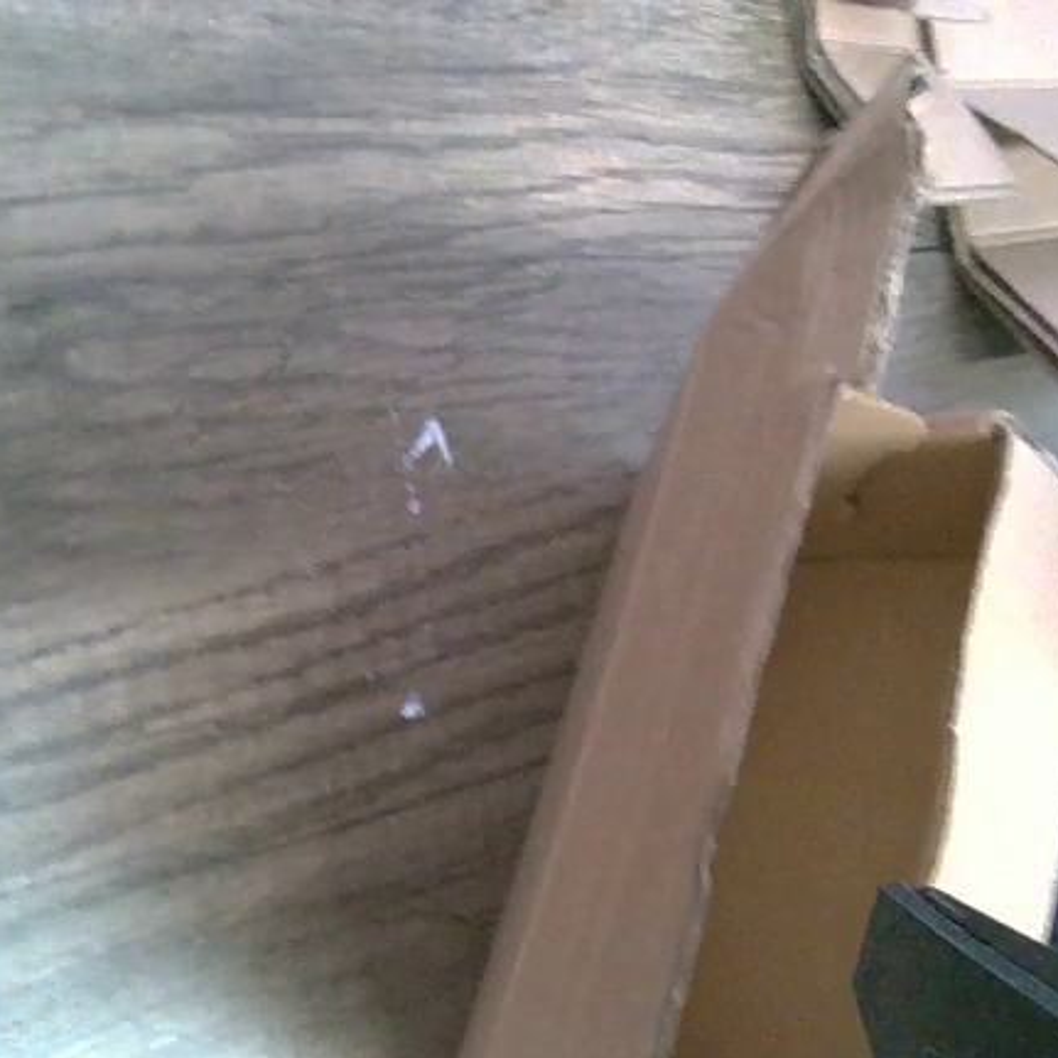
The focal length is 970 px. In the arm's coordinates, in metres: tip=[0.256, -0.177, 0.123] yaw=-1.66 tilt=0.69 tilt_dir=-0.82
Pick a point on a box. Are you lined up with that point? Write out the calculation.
Box: at (843, 644)
Where the gripper would land if lowered straight down: (149, 799)
Gap right in the image ≈ 0.158 m
Gap up in the image ≈ 0.030 m
Image right, in the arm's axes = (cos(yaw), sin(yaw)) = (cos(-1.66), sin(-1.66)) = (-0.089, -0.996)
Image up, in the arm's axes = (-sin(yaw), cos(yaw)) = (0.996, -0.089)
Move = gap right * image right + gap up * image up = 0.158 * (-0.089, -0.996) + 0.030 * (0.996, -0.089) = (0.016, -0.160) m
Target = tip + move = (0.256, -0.177) + (0.016, -0.160) = (0.272, -0.337) m
Length of the move = sqrt(0.016^2 + (-0.160)^2) = 0.161 m
Lined up (within 0.02 m)? 0.161 >= 0.02, so no
